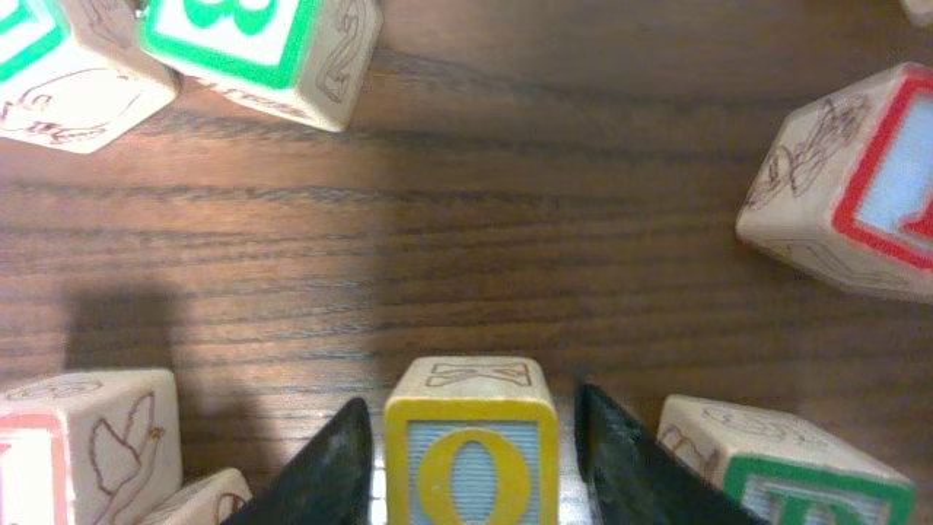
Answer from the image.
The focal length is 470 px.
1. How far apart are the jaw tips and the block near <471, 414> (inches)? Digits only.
0.7
